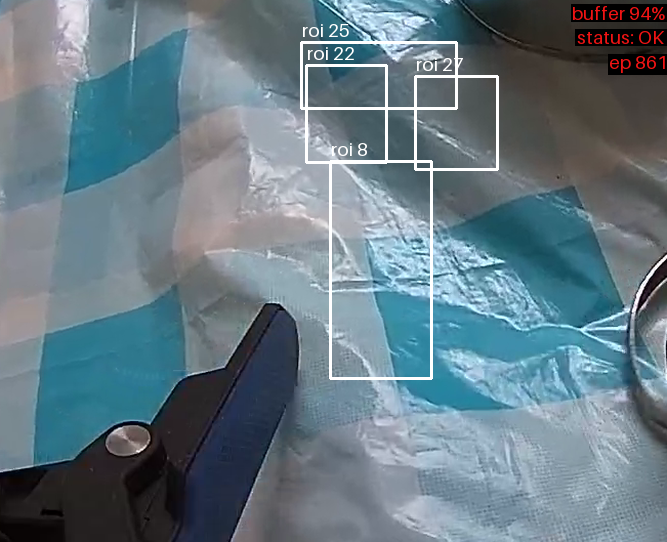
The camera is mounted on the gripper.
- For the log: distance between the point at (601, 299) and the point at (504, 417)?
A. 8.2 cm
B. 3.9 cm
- B.
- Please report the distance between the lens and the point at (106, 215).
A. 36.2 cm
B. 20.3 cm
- B.
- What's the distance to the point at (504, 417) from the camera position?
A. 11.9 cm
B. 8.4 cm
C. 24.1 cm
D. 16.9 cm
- A.
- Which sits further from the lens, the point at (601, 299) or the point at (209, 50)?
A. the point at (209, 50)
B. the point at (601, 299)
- A.
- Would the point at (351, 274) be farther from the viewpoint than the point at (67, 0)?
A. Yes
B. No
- B.
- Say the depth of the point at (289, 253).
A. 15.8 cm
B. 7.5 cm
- A.
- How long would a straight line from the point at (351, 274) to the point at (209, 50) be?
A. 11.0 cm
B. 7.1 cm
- A.
